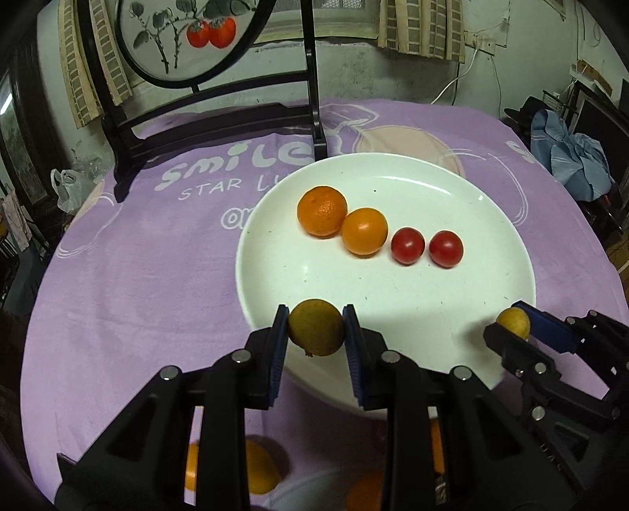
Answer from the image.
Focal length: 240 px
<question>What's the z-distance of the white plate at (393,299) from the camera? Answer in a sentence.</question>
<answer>Its depth is about 6.9 in.</answer>
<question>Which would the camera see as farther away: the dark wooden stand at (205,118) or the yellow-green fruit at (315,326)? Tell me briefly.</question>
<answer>The dark wooden stand.</answer>
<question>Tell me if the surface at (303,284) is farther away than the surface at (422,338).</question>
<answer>Yes.</answer>
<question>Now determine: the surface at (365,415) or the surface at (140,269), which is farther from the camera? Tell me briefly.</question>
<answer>The surface at (140,269), by depth.</answer>
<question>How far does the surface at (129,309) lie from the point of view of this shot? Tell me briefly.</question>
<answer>Looks like 7.1 in.</answer>
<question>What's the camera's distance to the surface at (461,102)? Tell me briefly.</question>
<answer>About 31.0 in.</answer>
